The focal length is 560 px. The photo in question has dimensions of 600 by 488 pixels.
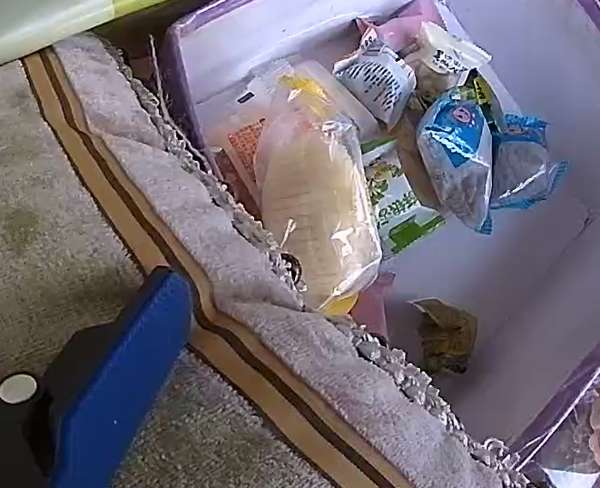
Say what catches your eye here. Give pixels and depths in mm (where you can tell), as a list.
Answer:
- small yellow-green packet [447, 335]: 329 mm
- clear bread pack [311, 208]

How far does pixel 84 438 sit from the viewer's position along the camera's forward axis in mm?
78

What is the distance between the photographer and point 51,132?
14.9cm

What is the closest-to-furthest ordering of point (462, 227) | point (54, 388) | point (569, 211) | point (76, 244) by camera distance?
point (54, 388), point (76, 244), point (462, 227), point (569, 211)

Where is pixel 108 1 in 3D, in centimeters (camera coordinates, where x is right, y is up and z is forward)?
(-7.4, 8.4, 18.5)

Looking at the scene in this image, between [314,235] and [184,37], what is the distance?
10.1cm

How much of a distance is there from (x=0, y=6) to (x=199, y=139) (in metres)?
0.09

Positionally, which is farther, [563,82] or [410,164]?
[563,82]

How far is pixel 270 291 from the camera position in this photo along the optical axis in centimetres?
14.9

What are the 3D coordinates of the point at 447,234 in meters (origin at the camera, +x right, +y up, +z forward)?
(0.101, 0.005, 0.378)

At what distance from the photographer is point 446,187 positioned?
0.34 metres

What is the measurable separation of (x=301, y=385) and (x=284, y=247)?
0.336 feet

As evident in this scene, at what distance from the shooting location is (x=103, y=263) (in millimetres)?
124

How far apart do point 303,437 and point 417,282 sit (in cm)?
25.2

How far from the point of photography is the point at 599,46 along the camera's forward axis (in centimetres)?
36.1

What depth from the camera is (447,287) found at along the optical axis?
14.51 inches

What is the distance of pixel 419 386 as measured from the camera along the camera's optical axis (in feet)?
0.50

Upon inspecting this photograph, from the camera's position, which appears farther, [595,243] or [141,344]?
[595,243]
